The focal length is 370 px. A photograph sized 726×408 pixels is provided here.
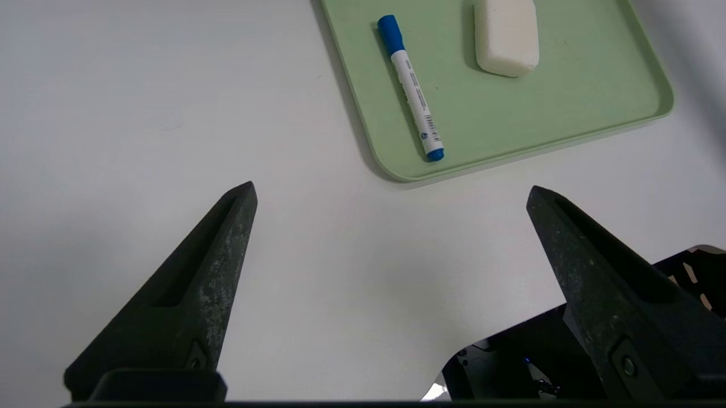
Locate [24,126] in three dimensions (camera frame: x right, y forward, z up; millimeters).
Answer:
(-243, 260, 58)

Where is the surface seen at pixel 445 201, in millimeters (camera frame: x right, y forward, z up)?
(74, 327, 4)

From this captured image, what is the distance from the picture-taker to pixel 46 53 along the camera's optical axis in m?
0.276

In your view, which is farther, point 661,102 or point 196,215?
point 661,102

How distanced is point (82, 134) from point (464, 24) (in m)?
0.360

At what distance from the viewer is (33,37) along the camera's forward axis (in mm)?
277

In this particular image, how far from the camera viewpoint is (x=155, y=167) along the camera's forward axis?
27.5 centimetres

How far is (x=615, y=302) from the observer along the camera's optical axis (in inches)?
3.19

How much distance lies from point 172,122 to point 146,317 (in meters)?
0.255

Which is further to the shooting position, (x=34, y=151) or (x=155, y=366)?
(x=34, y=151)

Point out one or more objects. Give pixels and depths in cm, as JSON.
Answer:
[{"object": "green tray", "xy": [567, 124], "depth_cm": 38.1}]

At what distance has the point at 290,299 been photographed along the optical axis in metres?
0.276

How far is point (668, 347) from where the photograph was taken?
0.067 metres

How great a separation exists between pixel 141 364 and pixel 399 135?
0.952ft

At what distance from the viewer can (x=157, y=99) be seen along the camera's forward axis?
11.32 inches

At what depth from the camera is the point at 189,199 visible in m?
0.275

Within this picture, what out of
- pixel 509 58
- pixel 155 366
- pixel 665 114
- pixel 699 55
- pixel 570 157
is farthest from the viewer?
pixel 699 55

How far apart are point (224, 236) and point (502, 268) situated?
285 millimetres
